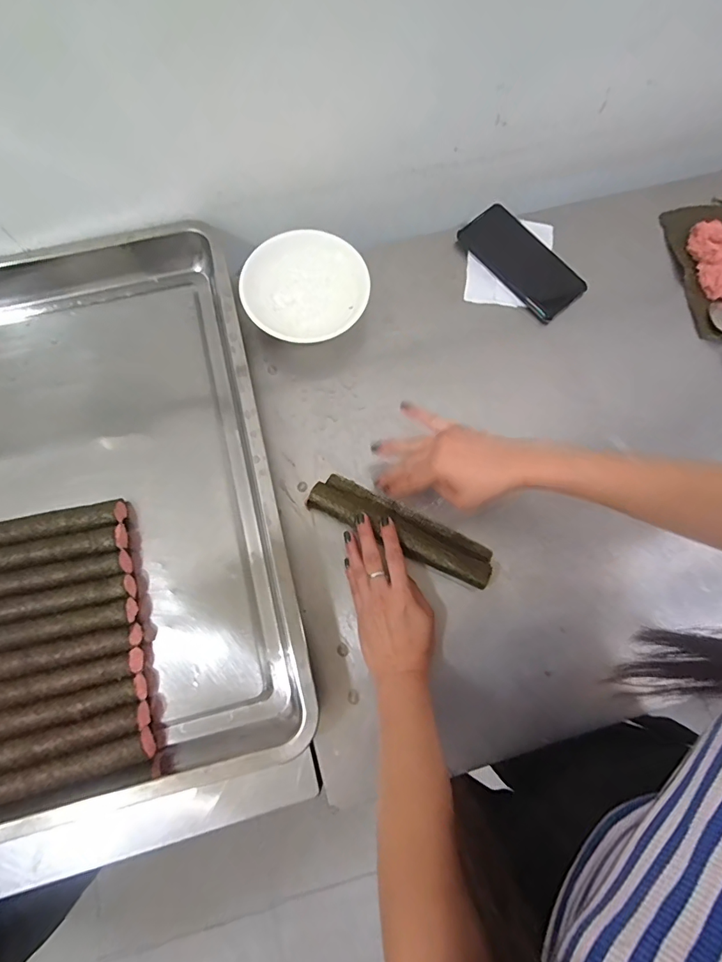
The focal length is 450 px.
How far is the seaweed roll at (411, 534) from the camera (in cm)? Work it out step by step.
Edges: (313, 486), (491, 573)
Real span ≈ 21.2 cm
Span in the image = √((491 - 313)² + (573 - 486)²) = 198 px
Depth = focal length · real span / span in the image = 450 · 21.2 / 198 = 48.2 cm
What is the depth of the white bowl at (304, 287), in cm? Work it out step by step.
Edges: (238, 287), (370, 287)
Real span ≈ 15.7 cm
Span in the image = 370 - 238 = 132 px
Depth = focal length · real span / span in the image = 450 · 15.7 / 132 = 53.5 cm
